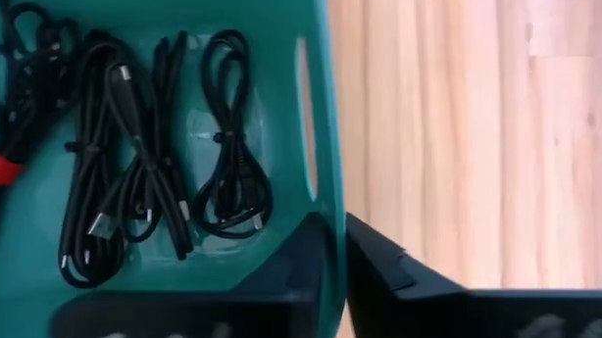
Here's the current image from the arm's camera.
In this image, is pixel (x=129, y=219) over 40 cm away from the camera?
no

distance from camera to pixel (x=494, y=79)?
Somewhere near 21.8 cm.

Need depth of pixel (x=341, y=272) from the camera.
About 9.1 cm.

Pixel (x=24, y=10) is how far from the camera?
17.6 cm, roughly.

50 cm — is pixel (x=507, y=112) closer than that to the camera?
yes

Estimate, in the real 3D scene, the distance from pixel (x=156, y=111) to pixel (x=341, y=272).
About 14.6 cm apart.

